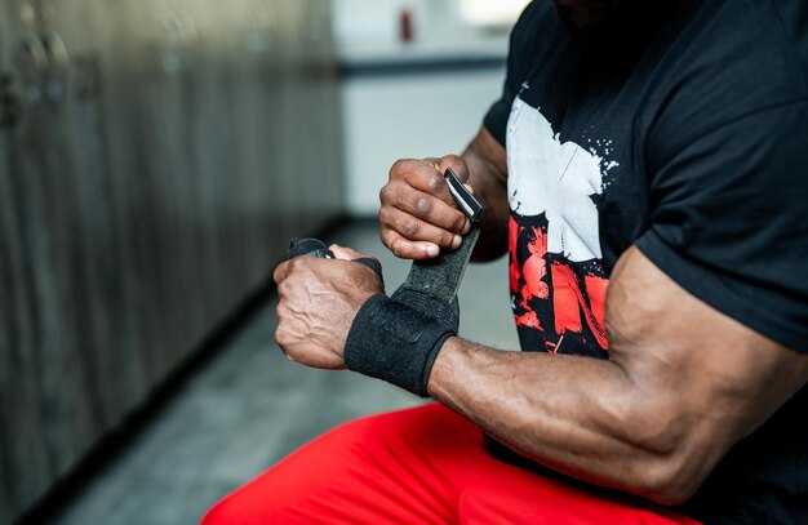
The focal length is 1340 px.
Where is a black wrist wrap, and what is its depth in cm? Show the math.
Pixel: (409, 323)
Edge pixels: (371, 376), (478, 227)
Span in pixels = √((478 − 371)² + (376 − 227)²) = 183 px
Actual span ≈ 17.0 cm
Depth = focal length × actual span / span in pixels = 1340 × 17.0 / 183 = 124.5 cm
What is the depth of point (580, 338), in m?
1.306
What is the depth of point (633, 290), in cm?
116.2
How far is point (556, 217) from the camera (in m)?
1.312
